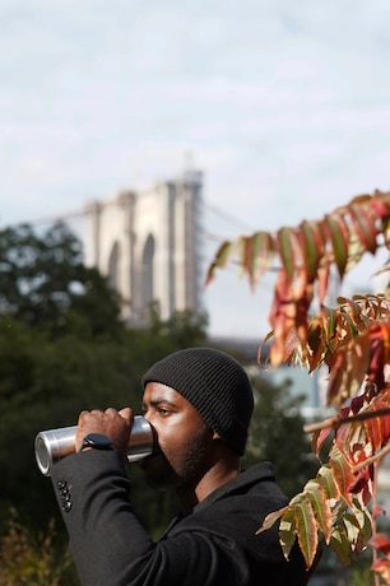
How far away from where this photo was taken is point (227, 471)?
2228mm

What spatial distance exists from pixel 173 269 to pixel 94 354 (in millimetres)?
41634

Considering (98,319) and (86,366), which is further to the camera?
(98,319)

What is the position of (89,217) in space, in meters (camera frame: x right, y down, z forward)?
(-5.49, -3.96, 63.53)

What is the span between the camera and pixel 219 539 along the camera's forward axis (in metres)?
2.02

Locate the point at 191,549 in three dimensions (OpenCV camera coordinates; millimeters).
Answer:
(-5, 413, 1950)

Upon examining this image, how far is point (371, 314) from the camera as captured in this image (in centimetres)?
245

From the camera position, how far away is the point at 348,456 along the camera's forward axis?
2.20 metres

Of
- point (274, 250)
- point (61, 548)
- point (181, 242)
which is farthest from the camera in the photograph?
point (181, 242)

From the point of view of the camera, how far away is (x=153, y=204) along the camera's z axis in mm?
59156

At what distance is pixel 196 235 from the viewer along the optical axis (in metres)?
57.6

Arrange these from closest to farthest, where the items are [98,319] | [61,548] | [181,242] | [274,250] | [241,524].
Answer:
[274,250]
[241,524]
[61,548]
[98,319]
[181,242]

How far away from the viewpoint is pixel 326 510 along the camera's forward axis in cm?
213

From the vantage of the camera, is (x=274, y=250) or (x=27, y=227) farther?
(x=27, y=227)

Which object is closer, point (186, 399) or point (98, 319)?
point (186, 399)

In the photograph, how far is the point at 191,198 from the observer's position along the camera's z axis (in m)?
57.2

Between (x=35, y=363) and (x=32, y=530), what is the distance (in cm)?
471

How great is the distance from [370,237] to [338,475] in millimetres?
709

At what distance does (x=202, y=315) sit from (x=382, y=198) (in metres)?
21.3

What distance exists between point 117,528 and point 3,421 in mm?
13567

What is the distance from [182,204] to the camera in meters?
57.2

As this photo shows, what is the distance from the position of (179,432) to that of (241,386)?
0.17 meters

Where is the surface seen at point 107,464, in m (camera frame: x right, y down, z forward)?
(-0.14, 0.28, 2.01)
